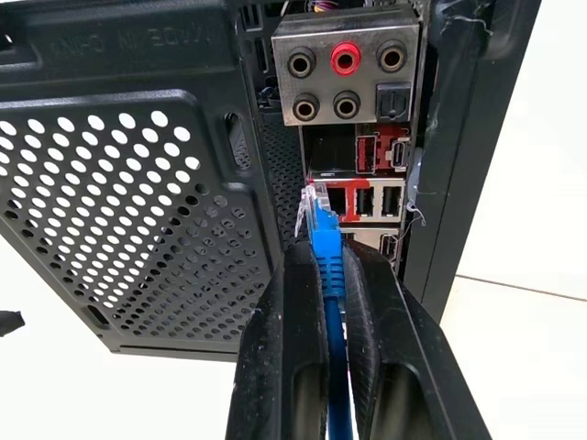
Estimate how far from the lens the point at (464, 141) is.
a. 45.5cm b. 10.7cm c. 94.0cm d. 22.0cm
b
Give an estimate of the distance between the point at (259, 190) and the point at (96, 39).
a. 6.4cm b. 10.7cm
a
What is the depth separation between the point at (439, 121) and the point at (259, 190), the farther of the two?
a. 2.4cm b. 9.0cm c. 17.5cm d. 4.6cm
a
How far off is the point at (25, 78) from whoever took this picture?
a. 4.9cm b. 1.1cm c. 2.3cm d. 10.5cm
d
